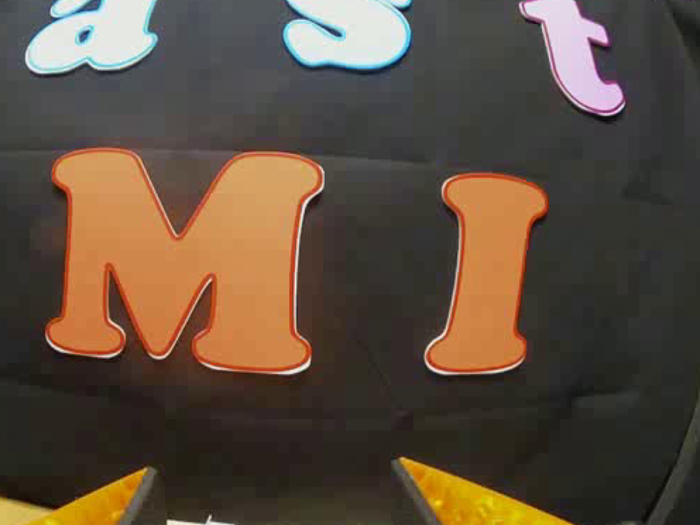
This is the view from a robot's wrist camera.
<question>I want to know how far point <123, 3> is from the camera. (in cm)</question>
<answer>53.0 centimetres</answer>
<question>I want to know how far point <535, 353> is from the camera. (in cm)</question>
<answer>62.7 centimetres</answer>
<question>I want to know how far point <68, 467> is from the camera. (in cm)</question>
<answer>52.7 centimetres</answer>
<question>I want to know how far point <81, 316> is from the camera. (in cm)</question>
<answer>50.0 centimetres</answer>
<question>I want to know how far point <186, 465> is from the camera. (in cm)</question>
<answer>55.9 centimetres</answer>
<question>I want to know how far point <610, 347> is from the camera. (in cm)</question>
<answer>66.2 centimetres</answer>
